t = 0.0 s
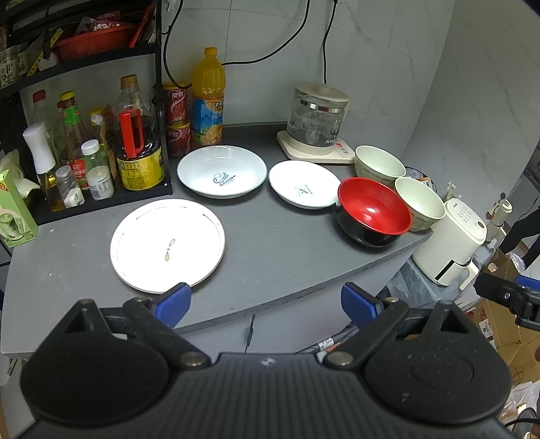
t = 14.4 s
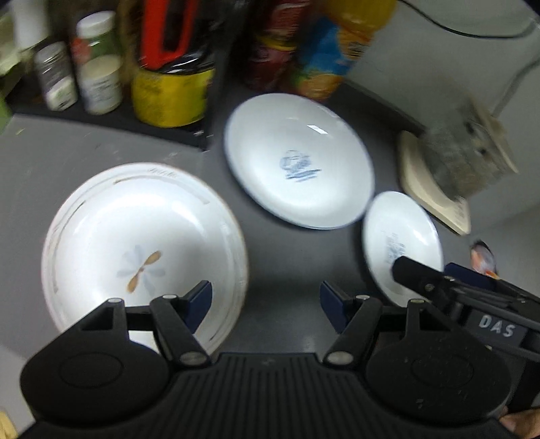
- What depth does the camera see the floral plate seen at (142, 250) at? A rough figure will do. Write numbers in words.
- two hundred twenty-one millimetres
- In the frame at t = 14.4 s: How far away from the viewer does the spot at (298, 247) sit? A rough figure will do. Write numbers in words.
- two hundred eighty-five millimetres
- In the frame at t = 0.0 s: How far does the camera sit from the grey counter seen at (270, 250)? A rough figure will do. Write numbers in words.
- four hundred forty-two millimetres
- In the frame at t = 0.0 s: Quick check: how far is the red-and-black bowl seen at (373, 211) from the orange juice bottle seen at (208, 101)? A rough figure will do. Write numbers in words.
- four hundred forty-four millimetres
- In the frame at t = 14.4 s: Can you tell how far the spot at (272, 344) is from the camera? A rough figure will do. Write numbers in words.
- two hundred thirty-seven millimetres
